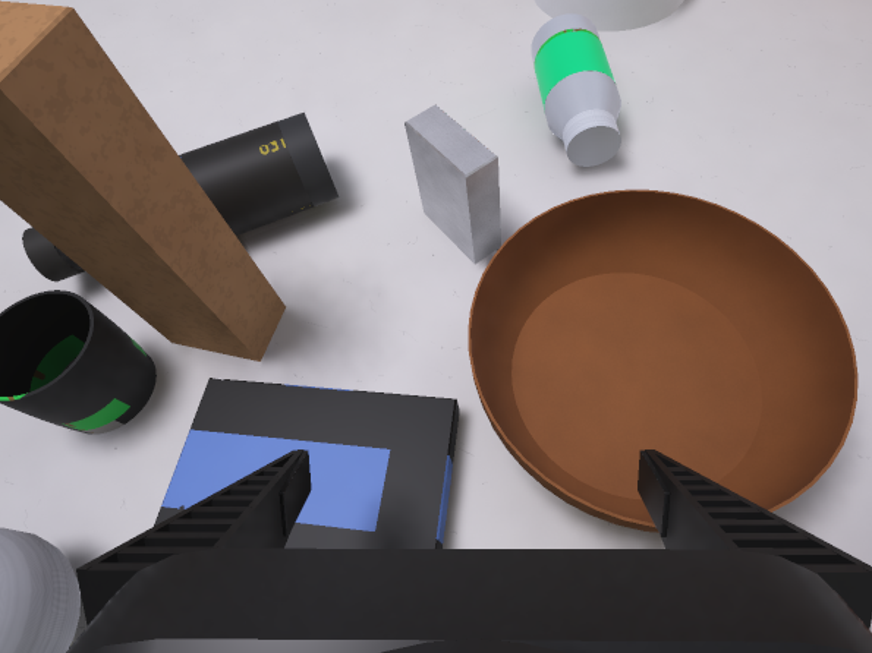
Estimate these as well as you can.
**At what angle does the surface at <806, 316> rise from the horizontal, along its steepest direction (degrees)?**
79 degrees

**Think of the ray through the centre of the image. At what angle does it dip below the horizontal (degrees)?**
61 degrees

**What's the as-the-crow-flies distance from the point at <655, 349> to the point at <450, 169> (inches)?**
5.0 inches

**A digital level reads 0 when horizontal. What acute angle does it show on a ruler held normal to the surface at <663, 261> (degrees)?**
39 degrees

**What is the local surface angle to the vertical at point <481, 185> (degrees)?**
0 degrees

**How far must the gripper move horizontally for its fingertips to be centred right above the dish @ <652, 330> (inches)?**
3.5 inches

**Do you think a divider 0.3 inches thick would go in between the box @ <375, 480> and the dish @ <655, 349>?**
yes

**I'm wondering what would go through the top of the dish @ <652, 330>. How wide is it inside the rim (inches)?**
5.6 inches

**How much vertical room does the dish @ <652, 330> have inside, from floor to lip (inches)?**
1.7 inches

